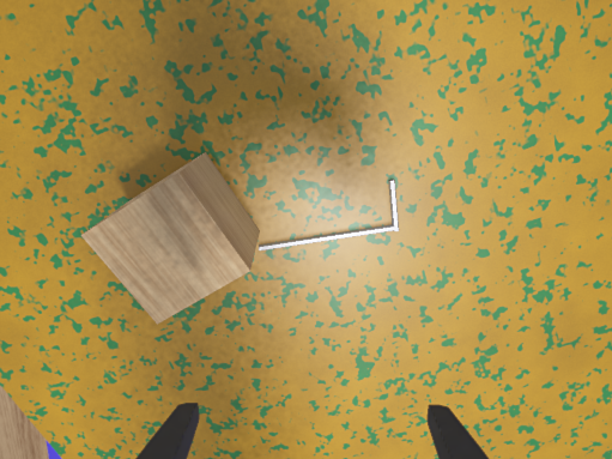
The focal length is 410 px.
Estimate depth: the hex key near <345, 234>. Report lengths in cm. Just the number.
Answer:
23.5
How far does the camera sit from the cube near <177, 240>? Report lengths in cm. Just the number.
Answer:
18.0
Let me know the depth of the spot at <377, 61>. Report lengths in cm. Just the number.
Answer:
20.7
how far away is the hex key near <345, 234> from the spot at <417, 297>
Report lengths in cm. Just the number.
Answer:
6.4
which one closer to camera, the spot at <339, 73> or the spot at <559, 261>?
Answer:
spot at <339, 73>
Camera distance of the spot at <581, 414>? Report lengths in cm. Just the number.
Answer:
28.8
The spot at <468, 102> — depth? Report lengths in cm. Just the number.
Answer:
21.4
Give me the range from the camera to the spot at <417, 297>. Report lengths in cm. Just the number.
Answer:
25.4
